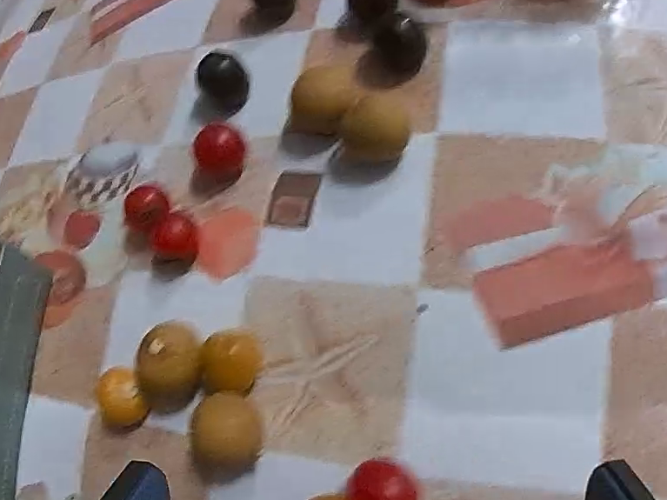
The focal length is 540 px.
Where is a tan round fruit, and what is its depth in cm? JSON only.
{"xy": [231, 356], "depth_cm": 17.8}
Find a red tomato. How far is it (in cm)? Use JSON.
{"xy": [381, 489], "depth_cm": 15.1}
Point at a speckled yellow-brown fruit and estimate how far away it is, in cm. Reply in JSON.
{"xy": [226, 426], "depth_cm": 16.6}
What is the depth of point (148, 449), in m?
0.20
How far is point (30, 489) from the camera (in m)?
0.20
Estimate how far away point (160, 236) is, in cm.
19.9
